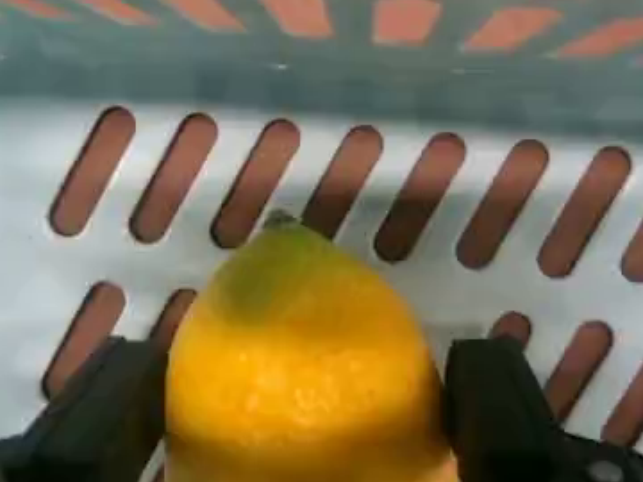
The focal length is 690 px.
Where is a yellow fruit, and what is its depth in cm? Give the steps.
Position in the image: (306, 400)
Endpoints: (165, 389), (440, 389)
Span in the image = 440 - 165 = 275 px
Physical span ≈ 5.1 cm
Distance from the camera = focal length · physical span / span in the image = 690 · 5.1 / 275 = 12.8 cm
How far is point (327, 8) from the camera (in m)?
0.118
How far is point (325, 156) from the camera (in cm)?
18.2
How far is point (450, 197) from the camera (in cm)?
18.1
